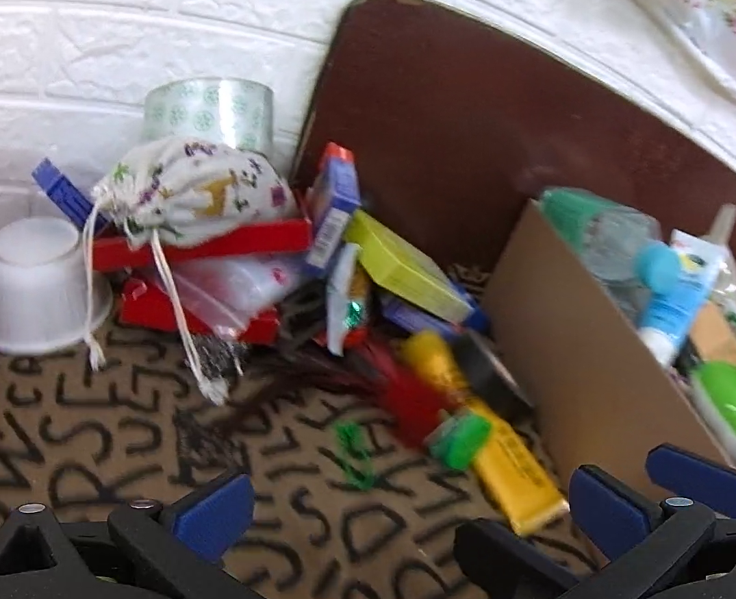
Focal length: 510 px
Depth-wise, the yellow-green carton near (404, 266) or the tan cloth near (51, 434): which comes first? Answer in a sentence.
The tan cloth is closer to the camera.
Along the viewing direction, how far away is the drawstring pouch near (195, 191)? Roughly is fine. Tell me briefly.
Depth: 25 centimetres.
Estimate the distance between the camera and the red feather near (407, 400). Roughly is fine. Tell me briefly.
32 centimetres from the camera.
Need depth of the green clip near (356, 455) from the camera. Roughly is fine. Answer in a sentence.
Its depth is about 29 centimetres.
Need depth of the blue-white tube near (674, 297) from the camera. Roughly is fine. Tell me briefly.
Estimated at 30 centimetres.
In terms of distance to the camera, which is greater: the white cup near (34, 290) or the dark brown board near (496, 126)? Answer in a sentence.
The dark brown board is more distant.
How far away from the viewer does pixel (177, 62) sit? Roughly is fine. Answer in a sentence.
It's about 34 centimetres away.
the depth at the cardboard box near (585, 332)? Roughly is fine. Tell me briefly.
About 33 centimetres from the camera.
